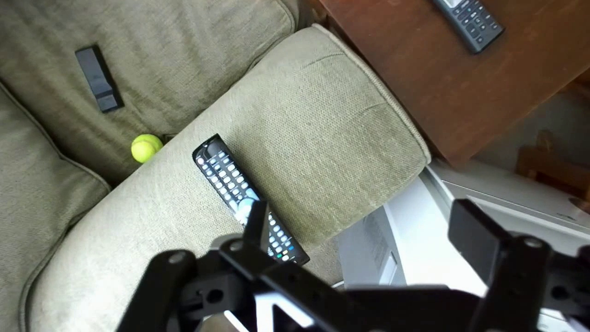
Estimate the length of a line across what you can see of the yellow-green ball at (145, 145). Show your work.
Physical size ≈ 6.1 cm
Edges: (133, 157), (156, 136)
Apparent size = √((156 - 133)² + (157 - 136)²) = 31 px
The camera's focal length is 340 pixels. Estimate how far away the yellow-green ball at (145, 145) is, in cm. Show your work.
Distance from the camera = focal length · physical size / apparent size = 340 · 6.1 / 31 = 66.9 cm
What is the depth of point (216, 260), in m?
0.115
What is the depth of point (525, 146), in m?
1.073
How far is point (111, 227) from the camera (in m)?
0.528
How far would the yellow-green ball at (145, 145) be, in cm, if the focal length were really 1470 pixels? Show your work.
Distance from the camera = focal length · physical size / apparent size = 1470 · 6.1 / 31 = 289.3 cm
